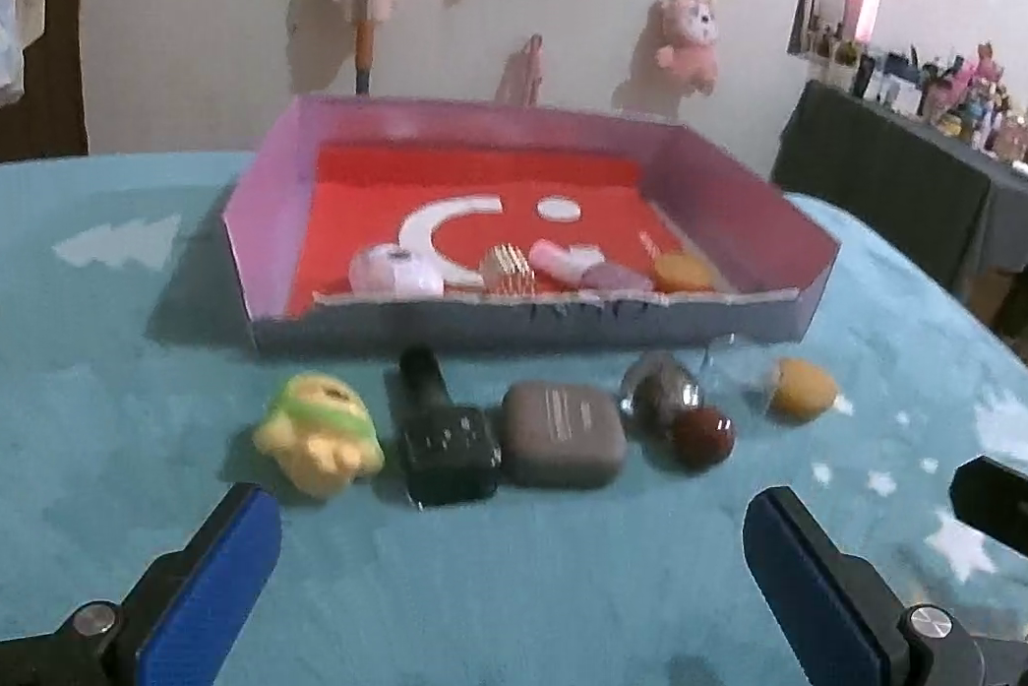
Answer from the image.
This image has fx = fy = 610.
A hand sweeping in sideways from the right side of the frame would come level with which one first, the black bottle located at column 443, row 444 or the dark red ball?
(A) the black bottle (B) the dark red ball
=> B
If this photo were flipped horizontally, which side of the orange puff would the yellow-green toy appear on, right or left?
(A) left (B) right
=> B
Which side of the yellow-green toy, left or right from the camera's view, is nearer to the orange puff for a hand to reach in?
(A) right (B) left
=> A
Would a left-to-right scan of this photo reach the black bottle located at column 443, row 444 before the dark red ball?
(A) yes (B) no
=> A
